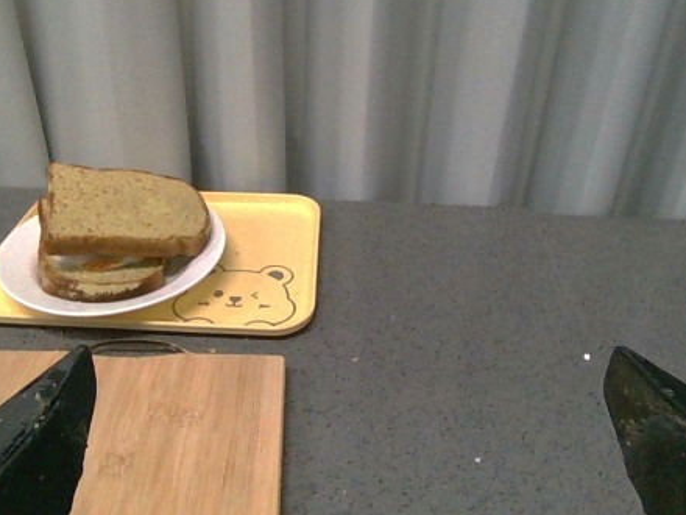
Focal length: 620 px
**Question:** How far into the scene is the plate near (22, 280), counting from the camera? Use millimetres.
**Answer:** ~510 mm.

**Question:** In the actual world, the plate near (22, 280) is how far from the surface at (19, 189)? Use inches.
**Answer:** ~9.7 in.

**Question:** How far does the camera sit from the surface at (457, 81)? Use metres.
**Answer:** ~0.665 m.

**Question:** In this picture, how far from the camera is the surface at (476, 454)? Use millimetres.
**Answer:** ~428 mm.

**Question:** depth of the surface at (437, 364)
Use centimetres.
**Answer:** ~49.8 cm.

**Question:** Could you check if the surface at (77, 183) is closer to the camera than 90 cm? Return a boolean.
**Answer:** True

